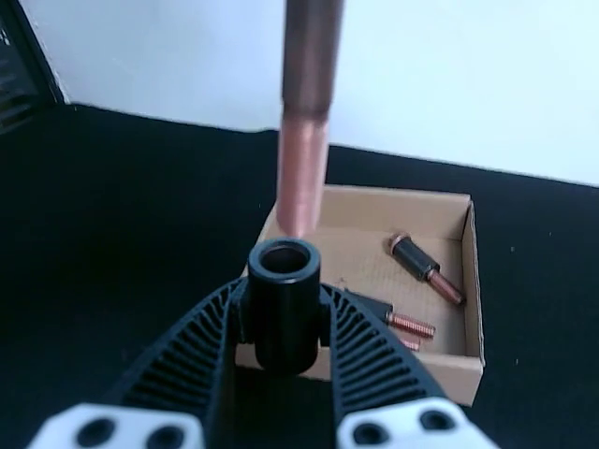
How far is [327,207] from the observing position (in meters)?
0.36

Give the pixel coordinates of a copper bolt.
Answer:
[307, 140]

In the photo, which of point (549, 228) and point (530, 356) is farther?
point (549, 228)

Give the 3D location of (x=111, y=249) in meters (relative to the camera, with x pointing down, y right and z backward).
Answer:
(0.028, -0.166, -0.386)

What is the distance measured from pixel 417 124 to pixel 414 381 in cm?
36.9

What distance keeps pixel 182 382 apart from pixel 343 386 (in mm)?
34

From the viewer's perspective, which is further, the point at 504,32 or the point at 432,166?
the point at 432,166

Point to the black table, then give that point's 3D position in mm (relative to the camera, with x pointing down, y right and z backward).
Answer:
(112, 187), at (-34, -199, -465)

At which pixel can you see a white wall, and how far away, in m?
[468, 75], 0.371 m

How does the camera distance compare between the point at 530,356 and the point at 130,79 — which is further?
the point at 130,79

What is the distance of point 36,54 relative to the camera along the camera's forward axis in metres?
0.57

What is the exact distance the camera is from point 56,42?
0.56m

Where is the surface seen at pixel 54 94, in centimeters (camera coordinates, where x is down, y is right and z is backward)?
(-18.1, -34.9, -62.0)

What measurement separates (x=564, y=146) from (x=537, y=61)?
3.25 inches

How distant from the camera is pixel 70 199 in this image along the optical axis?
0.46 meters

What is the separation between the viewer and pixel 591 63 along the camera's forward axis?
0.33 m

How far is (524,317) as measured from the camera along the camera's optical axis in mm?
292

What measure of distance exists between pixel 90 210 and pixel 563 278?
428 millimetres

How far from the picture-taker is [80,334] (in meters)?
0.32

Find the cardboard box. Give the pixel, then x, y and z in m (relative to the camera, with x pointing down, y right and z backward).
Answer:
(455,378), at (0.087, 0.087, -0.231)

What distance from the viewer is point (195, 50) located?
0.47 meters

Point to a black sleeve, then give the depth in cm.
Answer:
[283, 318], 11.4 cm
